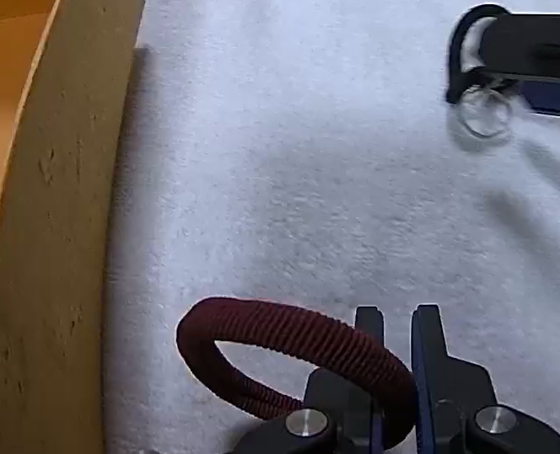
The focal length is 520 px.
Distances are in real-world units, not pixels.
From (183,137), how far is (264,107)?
0.029m

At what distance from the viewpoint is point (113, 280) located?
0.140 m

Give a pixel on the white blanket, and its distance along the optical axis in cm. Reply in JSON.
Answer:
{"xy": [305, 116], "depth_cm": 17.0}

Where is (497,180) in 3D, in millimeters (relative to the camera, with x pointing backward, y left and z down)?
(-156, -70, -15)

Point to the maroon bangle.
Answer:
(297, 360)

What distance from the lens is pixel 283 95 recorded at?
175mm

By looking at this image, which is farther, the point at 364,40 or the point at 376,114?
the point at 364,40

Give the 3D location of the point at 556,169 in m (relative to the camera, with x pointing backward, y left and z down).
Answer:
(-0.159, -0.094, -0.019)

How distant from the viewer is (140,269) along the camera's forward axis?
0.465ft

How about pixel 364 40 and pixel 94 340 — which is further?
pixel 364 40

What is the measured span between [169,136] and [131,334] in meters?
0.066

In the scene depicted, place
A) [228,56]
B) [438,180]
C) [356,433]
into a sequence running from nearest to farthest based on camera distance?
[356,433] < [438,180] < [228,56]

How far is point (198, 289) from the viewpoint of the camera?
0.456ft

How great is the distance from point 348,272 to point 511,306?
0.156 feet

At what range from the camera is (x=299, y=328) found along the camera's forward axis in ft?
0.255

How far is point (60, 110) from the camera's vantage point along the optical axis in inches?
4.26

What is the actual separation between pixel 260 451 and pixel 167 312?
68 millimetres

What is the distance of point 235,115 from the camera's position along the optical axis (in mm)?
170

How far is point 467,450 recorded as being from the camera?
2.87 inches

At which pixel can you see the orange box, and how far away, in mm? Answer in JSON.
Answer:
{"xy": [69, 150], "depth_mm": 115}
